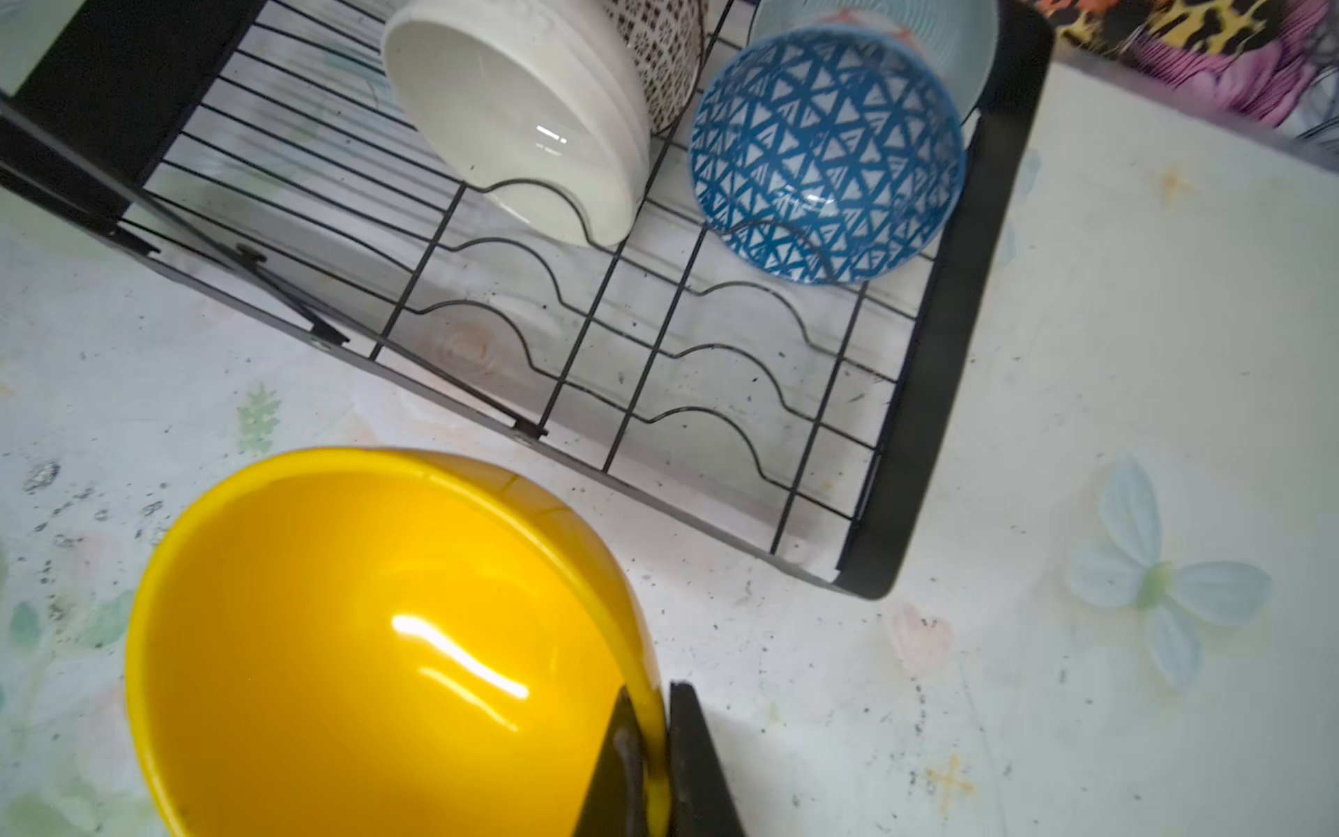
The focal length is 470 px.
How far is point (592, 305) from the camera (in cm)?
26.1
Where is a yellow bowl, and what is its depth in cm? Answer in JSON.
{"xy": [388, 649], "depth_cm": 12.4}
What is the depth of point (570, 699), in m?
0.119
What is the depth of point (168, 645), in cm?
9.5
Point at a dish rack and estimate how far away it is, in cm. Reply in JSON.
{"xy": [750, 399], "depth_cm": 26.0}
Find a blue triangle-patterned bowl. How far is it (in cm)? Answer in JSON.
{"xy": [825, 146], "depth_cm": 24.0}
